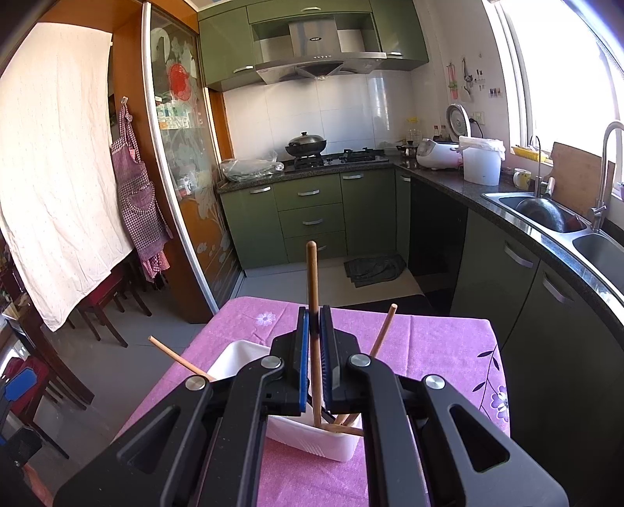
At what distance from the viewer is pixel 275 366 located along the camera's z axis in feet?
0.249

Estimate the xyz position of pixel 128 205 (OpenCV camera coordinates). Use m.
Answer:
(-0.952, -0.270, 0.973)

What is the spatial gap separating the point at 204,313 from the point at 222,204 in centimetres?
83.1

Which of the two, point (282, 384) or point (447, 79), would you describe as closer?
point (282, 384)

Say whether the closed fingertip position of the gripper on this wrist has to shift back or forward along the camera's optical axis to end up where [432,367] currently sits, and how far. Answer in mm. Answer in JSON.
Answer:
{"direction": "forward", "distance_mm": 189}

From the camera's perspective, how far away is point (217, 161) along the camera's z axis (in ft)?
5.535

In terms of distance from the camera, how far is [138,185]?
0.971 metres

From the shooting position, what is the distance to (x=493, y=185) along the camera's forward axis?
0.853 metres

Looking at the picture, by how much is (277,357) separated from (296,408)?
21 millimetres

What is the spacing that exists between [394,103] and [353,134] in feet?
1.694

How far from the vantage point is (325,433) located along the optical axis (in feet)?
0.464

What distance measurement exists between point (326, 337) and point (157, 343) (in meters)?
0.137

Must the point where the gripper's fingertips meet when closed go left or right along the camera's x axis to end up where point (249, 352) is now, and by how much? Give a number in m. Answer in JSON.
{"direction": "left", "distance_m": 0.065}

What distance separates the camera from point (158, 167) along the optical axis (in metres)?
0.966

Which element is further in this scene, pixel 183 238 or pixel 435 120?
pixel 435 120

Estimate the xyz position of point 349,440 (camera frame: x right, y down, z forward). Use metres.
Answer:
(0.033, 0.153, 0.155)

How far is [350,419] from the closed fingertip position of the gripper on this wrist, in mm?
81

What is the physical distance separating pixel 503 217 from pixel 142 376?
78.52 inches

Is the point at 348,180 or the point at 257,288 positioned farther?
the point at 257,288

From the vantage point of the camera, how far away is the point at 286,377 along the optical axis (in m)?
0.075

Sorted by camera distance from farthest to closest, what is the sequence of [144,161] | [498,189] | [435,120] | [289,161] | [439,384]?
[289,161]
[435,120]
[144,161]
[498,189]
[439,384]

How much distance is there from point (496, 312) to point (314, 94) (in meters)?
2.040

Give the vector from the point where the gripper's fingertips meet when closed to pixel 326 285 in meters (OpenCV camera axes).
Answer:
(0.121, 0.173, 1.637)

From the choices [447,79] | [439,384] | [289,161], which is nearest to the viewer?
[439,384]

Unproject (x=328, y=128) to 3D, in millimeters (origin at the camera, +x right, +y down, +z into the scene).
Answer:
(166, -1131, 1888)

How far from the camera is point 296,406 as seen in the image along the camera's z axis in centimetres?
6.4

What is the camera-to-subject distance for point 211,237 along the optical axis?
150.8cm
